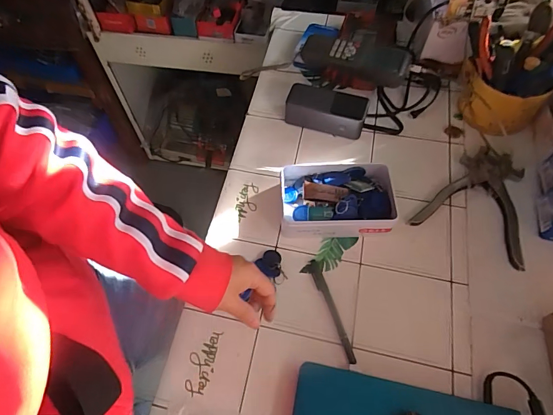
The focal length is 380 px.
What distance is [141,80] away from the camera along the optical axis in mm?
1223

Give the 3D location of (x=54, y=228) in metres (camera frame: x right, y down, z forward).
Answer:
(-0.178, 0.017, 0.291)

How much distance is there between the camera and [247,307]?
0.400 m

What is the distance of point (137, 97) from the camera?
4.129 feet

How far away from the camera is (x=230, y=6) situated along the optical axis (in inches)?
36.82

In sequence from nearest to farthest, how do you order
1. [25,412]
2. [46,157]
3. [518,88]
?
1. [25,412]
2. [46,157]
3. [518,88]

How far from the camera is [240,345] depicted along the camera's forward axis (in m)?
0.477

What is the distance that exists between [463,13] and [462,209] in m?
0.305

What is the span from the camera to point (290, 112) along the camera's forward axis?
62.9 cm

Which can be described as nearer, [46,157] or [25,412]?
[25,412]

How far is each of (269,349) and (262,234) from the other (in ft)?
0.524

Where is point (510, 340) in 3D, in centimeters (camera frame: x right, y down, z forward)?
(27.9, 15.9, 48.0)

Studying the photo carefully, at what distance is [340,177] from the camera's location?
56.6 centimetres

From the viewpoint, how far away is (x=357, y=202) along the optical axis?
21.41 inches

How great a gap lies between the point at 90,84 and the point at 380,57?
920 millimetres

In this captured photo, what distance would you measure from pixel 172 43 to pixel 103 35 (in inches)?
7.45

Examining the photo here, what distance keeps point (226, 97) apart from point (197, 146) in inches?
8.16

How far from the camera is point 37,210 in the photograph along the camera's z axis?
278mm

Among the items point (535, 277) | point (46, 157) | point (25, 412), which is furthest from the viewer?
point (535, 277)

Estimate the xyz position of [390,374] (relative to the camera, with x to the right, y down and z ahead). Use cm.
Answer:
(13.5, 19.9, 46.5)

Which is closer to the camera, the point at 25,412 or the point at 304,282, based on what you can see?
the point at 25,412

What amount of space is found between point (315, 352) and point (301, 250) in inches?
5.37

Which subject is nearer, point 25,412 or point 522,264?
point 25,412
